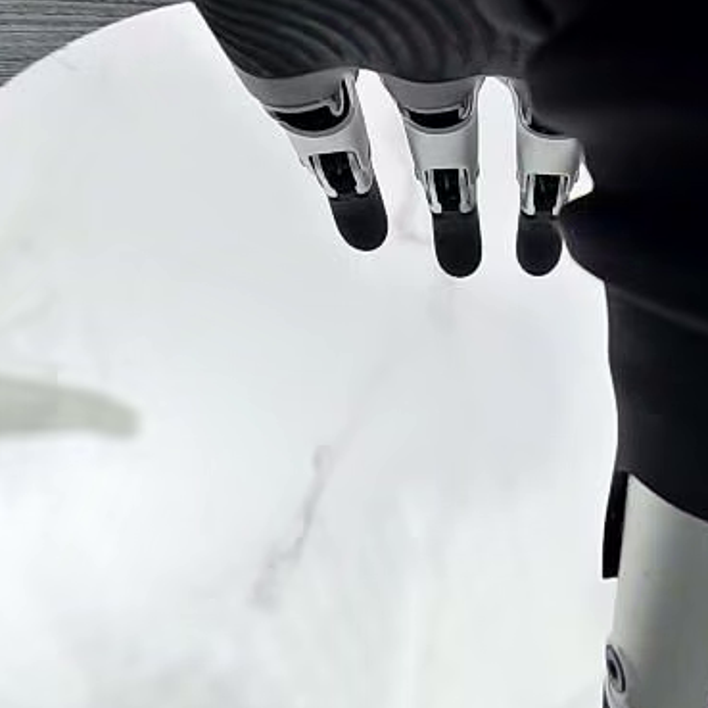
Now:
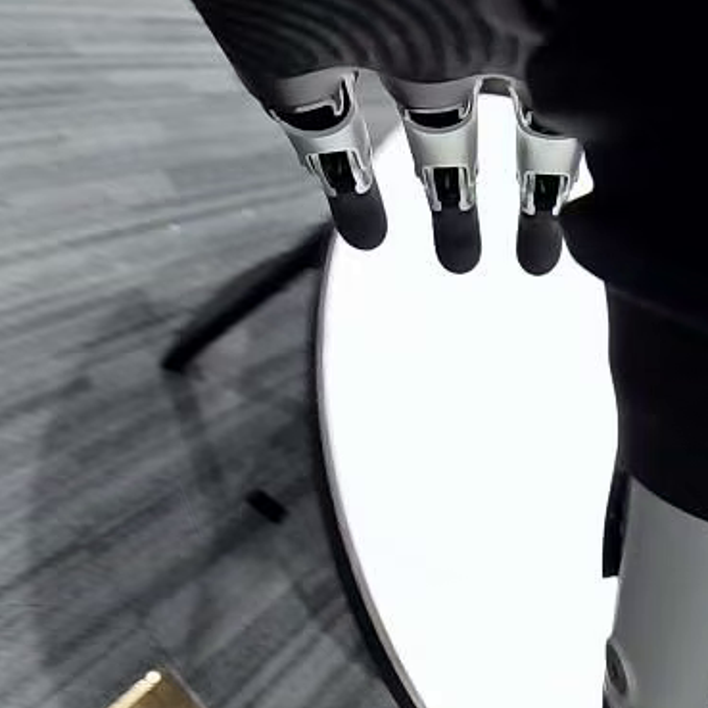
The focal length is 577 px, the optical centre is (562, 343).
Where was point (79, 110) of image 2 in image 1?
out of view
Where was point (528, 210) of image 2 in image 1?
on the gripper
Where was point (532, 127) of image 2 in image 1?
on the gripper
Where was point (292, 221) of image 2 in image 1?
hidden
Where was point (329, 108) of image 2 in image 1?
on the gripper
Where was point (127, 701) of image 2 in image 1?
out of view
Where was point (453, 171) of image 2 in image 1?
on the gripper
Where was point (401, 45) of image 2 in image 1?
on the gripper
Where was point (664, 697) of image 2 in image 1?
on the gripper
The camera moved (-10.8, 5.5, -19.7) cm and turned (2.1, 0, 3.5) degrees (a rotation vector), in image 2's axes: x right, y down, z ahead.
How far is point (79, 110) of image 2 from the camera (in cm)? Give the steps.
Match in image 1: out of view, so can't triangulate
Depth by eye ≈ 65.4 cm
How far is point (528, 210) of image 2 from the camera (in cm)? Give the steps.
Match in image 1: it moves with the camera, so can't triangulate
Depth by eye ≈ 17.9 cm
